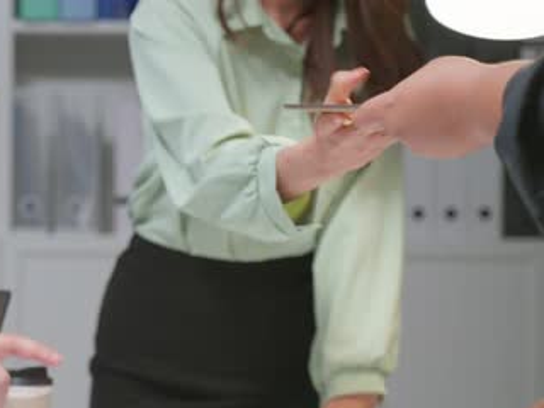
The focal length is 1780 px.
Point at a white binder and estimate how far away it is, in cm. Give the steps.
Position in the image: (79, 162)
Edge pixels: (77, 85), (82, 230)
Size in the image = sqrt((82 - 77)^2 + (230 - 85)^2) = 145 px
True size ≈ 30.1 cm
Depth = focal length * true size / size in the image = 1780 * 30.1 / 145 = 369.5 cm
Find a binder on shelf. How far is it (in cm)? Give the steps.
Position in the image: (33, 158)
Edge pixels: (33, 85), (33, 228)
Size in the image = 228 - 85 = 143 px
True size ≈ 29.8 cm
Depth = focal length * true size / size in the image = 1780 * 29.8 / 143 = 370.9 cm
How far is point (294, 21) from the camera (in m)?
2.549
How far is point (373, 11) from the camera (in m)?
2.472
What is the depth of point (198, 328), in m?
2.601
